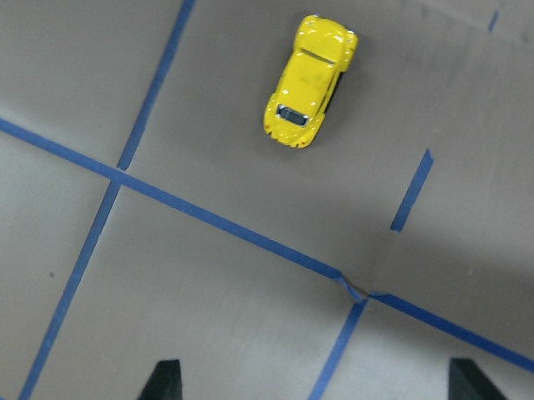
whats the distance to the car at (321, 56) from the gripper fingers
26.3 centimetres.
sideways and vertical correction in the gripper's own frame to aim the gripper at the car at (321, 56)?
1.9 centimetres to the right; 15.8 centimetres up.
